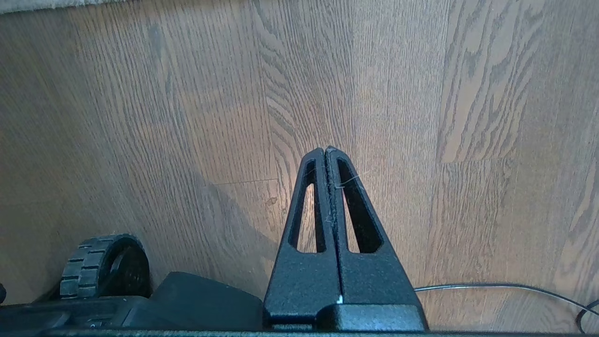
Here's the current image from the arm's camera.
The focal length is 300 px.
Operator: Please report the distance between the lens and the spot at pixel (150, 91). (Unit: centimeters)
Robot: 42.7
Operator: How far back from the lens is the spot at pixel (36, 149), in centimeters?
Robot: 46.3
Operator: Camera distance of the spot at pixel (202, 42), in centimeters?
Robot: 40.0
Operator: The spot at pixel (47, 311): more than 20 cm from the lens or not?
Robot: Yes.
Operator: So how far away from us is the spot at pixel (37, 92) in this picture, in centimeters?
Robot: 42.7
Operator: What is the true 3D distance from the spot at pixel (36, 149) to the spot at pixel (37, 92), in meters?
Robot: 0.091
